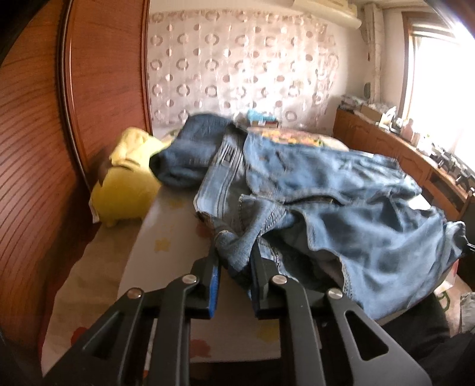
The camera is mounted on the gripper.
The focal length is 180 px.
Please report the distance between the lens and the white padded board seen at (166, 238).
around 21.0 cm
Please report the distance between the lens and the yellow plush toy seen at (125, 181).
around 43.2 cm
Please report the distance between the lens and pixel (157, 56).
around 141.7 cm
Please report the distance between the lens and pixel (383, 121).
around 126.3 cm
